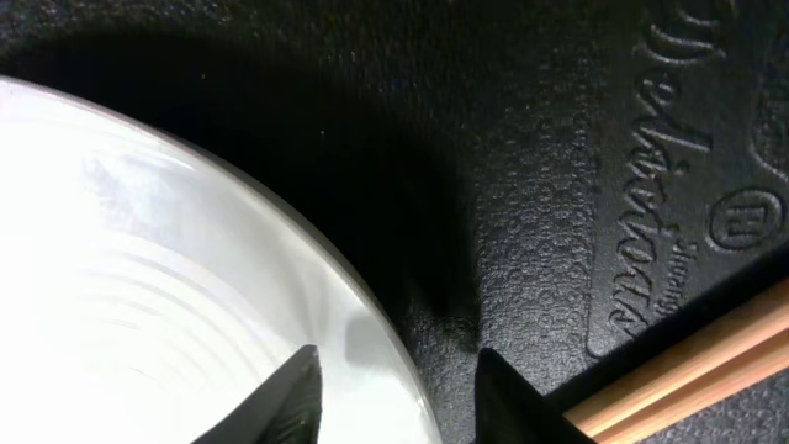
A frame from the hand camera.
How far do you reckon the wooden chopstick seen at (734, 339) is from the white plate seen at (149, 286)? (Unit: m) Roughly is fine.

0.14 m.

